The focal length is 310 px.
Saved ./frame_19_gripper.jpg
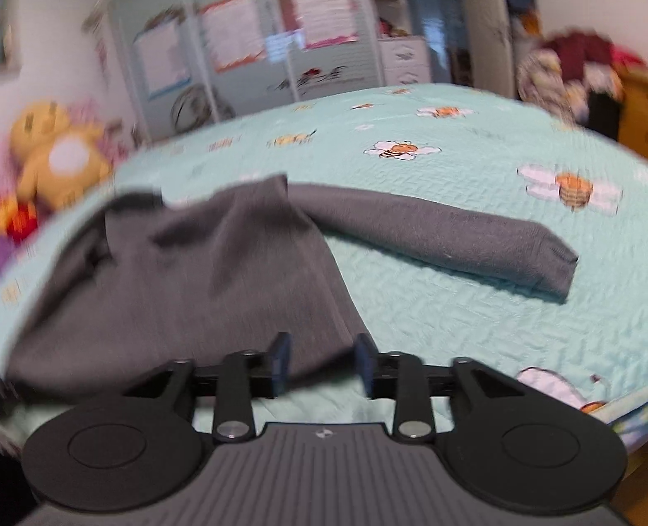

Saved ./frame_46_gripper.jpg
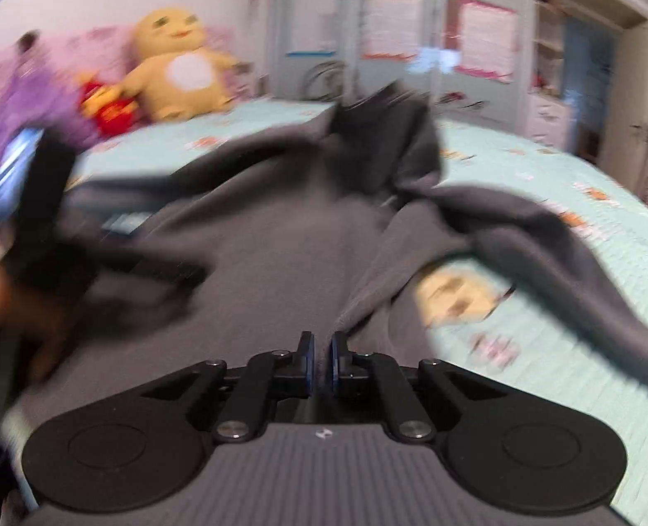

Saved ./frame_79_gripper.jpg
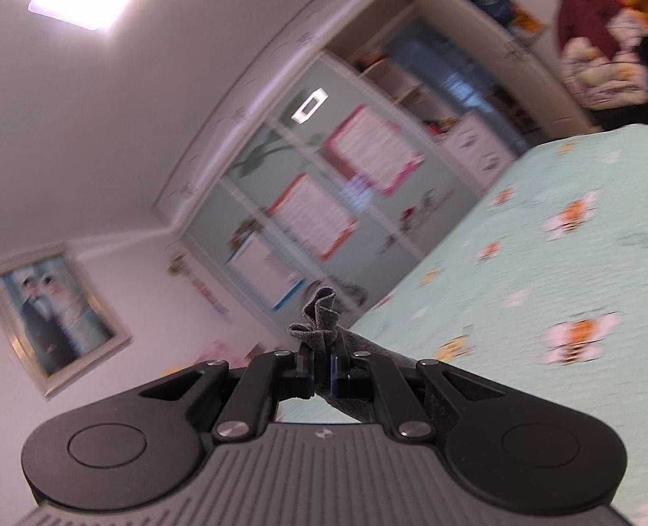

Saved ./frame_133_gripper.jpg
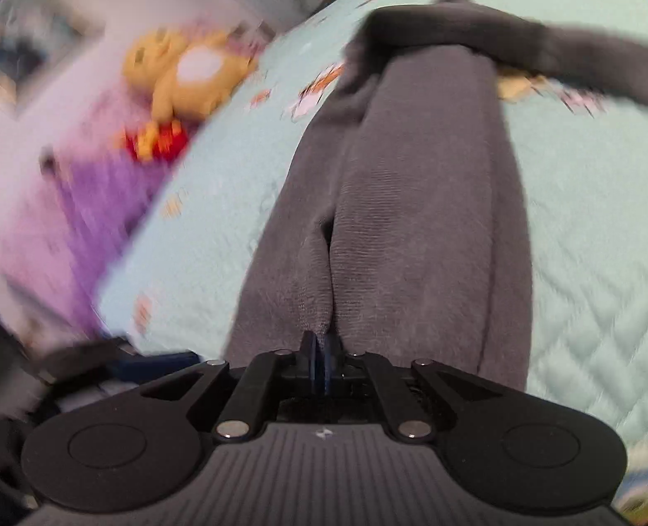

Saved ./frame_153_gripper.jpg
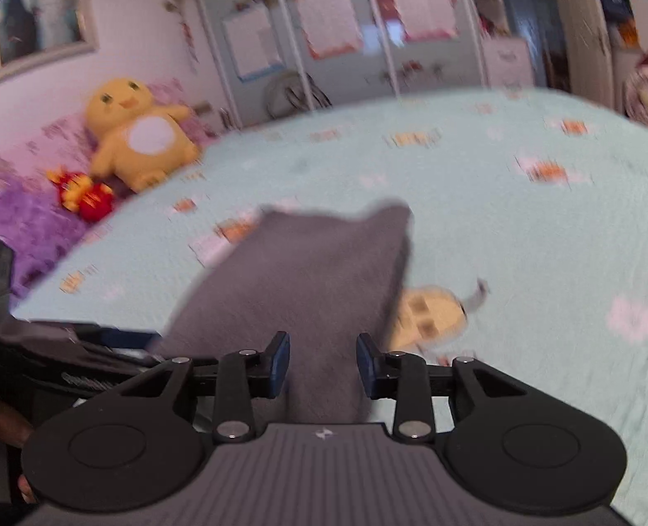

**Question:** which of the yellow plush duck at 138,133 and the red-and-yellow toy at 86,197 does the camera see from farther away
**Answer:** the yellow plush duck

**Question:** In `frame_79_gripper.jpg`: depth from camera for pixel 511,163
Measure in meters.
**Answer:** roughly 1.930 metres

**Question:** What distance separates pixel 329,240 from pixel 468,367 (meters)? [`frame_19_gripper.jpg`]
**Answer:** roughly 0.280 metres

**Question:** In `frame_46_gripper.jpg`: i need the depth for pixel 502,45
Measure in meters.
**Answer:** roughly 1.533 metres

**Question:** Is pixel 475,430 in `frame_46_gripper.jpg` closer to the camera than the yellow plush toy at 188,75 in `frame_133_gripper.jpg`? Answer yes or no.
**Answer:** yes

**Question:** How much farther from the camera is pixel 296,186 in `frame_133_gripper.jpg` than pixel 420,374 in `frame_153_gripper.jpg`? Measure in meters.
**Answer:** 0.160 metres

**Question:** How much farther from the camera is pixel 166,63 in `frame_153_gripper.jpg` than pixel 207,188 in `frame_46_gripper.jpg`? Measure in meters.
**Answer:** 1.301 metres

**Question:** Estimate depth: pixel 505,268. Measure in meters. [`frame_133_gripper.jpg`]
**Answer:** roughly 0.118 metres

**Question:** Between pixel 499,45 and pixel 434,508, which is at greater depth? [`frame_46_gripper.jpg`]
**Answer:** pixel 499,45

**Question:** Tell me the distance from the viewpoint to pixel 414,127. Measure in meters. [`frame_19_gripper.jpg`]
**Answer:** roughly 0.702 metres

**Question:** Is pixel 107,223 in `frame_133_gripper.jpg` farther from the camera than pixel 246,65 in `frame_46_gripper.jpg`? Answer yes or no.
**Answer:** no

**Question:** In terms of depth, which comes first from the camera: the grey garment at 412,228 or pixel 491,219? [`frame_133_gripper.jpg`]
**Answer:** pixel 491,219

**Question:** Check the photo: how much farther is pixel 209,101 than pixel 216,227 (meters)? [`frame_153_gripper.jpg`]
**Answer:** roughly 1.559 metres

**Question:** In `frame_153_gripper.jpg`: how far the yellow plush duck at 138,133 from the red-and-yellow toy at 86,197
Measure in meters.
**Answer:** roughly 0.370 metres

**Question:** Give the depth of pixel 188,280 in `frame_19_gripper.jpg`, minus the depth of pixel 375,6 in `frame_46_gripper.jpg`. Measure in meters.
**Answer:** -1.403 metres

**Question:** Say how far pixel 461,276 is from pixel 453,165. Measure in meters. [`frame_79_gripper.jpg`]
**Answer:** roughly 1.449 metres

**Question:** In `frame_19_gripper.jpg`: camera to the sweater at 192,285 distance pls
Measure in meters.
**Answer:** roughly 0.309 metres

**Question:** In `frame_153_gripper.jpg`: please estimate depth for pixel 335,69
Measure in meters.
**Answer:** roughly 2.032 metres

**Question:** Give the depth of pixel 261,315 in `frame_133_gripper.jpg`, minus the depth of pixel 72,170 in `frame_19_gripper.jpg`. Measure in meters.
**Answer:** -0.819 metres

